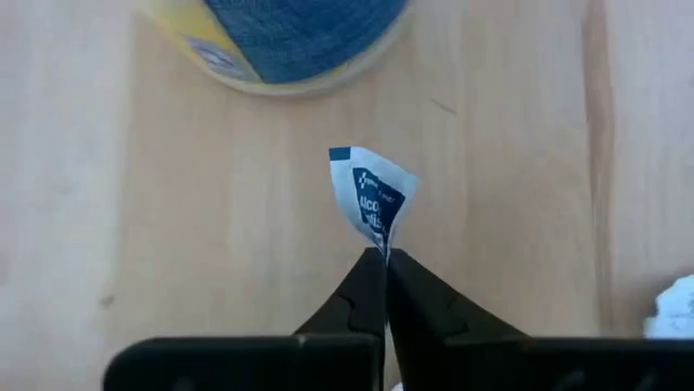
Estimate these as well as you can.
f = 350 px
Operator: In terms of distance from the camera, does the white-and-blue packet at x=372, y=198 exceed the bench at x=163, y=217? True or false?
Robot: False
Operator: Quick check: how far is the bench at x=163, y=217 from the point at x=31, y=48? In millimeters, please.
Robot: 98 mm or so.
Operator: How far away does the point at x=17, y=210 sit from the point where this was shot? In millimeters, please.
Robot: Approximately 142 mm.
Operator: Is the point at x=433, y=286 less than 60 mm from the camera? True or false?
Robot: False
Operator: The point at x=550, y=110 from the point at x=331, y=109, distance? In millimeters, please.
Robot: Looks like 81 mm.
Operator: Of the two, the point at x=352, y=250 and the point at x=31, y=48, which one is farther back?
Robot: The point at x=31, y=48 is the more distant one.
